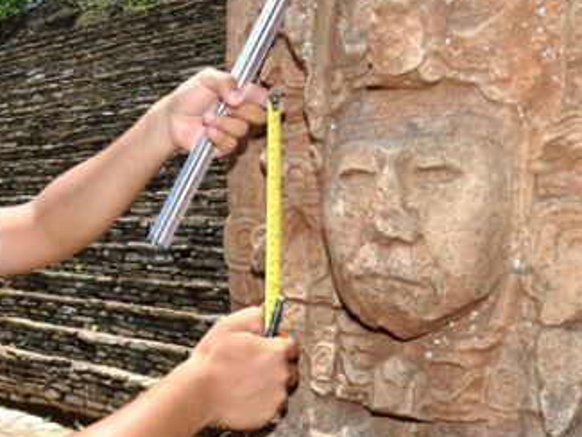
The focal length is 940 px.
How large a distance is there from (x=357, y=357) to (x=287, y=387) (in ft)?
0.44

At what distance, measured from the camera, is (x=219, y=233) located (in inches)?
324

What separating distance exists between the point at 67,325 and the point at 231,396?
738 centimetres

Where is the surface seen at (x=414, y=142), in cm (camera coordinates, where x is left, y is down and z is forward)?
(-19, -12, 155)

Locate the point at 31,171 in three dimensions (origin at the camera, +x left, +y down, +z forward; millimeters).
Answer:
(3110, -582, 11004)

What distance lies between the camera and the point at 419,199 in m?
1.54

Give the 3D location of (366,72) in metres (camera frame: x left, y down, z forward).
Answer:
(-0.12, -0.24, 1.61)

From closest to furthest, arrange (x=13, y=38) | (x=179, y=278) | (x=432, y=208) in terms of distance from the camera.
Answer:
1. (x=432, y=208)
2. (x=179, y=278)
3. (x=13, y=38)

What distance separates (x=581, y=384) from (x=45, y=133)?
1099 cm

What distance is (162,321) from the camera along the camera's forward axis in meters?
7.75

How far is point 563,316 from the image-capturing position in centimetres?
155

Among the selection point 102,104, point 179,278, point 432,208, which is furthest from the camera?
point 102,104

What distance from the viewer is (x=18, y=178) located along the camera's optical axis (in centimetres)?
1096

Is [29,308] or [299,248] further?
[29,308]

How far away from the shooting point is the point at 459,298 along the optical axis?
156 cm

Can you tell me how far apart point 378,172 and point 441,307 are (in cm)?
24

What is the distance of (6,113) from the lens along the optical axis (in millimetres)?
13584

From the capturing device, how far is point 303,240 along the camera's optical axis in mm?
1798

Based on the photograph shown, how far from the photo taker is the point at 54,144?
37.3 feet

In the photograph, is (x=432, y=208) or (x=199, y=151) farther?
(x=199, y=151)

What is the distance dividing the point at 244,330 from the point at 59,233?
77cm

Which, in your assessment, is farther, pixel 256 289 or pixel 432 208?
pixel 256 289

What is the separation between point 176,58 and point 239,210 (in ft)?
35.2
